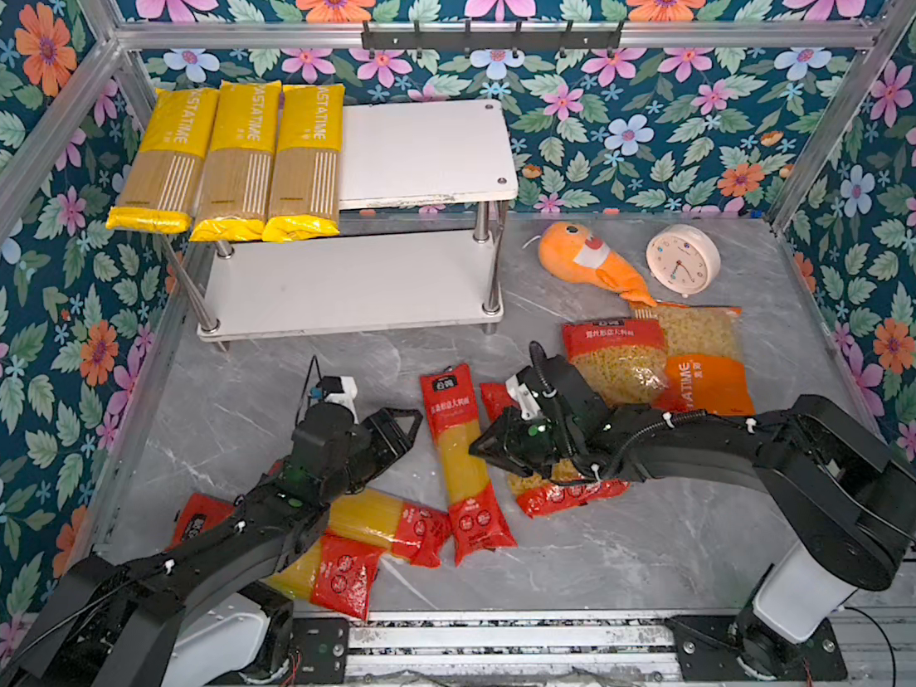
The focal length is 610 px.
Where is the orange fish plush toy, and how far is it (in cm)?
(567, 250), 106.4 cm
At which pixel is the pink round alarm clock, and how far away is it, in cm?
(683, 260), 106.4 cm
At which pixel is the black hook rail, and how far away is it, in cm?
(605, 41), 93.6 cm
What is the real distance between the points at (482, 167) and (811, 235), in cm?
75.3
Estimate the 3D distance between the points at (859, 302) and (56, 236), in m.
1.274
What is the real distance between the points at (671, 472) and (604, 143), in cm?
68.6
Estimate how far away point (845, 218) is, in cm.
107.7
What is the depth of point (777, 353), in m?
1.031
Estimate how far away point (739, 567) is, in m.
0.826
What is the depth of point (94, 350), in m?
0.952
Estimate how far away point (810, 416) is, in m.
0.505
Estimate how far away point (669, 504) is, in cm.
87.4
